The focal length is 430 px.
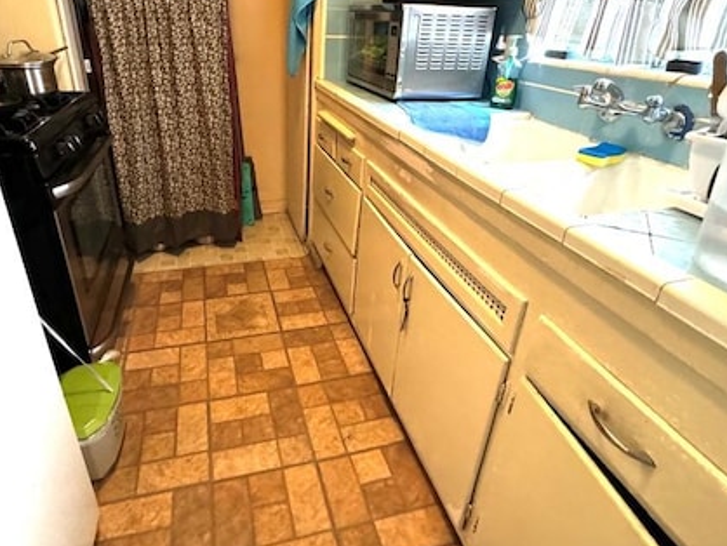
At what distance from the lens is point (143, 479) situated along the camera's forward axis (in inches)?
50.0

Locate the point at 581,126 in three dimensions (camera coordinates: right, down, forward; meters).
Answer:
(0.61, -0.43, 1.27)

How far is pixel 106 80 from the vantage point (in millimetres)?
1722

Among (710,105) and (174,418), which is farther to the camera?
(174,418)

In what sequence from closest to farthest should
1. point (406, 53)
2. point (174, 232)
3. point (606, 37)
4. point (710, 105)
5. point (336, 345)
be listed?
point (710, 105) → point (606, 37) → point (406, 53) → point (336, 345) → point (174, 232)

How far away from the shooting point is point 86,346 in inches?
52.0

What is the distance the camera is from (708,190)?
764 millimetres

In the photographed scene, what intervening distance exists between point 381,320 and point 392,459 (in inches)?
16.6

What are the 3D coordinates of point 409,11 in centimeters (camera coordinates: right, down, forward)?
(15, -88, 138)

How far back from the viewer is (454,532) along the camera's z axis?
127 centimetres

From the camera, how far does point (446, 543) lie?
1.25 metres

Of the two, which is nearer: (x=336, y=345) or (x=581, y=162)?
(x=581, y=162)

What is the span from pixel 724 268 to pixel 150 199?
215cm

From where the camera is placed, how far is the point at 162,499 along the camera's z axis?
1.23 metres

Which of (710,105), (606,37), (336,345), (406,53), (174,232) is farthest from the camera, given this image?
(174,232)

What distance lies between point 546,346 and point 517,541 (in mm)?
405

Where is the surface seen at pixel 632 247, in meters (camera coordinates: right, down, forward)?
(0.35, -0.04, 0.62)

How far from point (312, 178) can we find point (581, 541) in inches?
68.4

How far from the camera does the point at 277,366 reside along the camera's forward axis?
170 centimetres

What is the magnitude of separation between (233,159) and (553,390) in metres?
1.89

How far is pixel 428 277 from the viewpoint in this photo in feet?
3.65

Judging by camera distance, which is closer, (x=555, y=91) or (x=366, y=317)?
(x=555, y=91)

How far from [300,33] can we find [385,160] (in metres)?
1.03
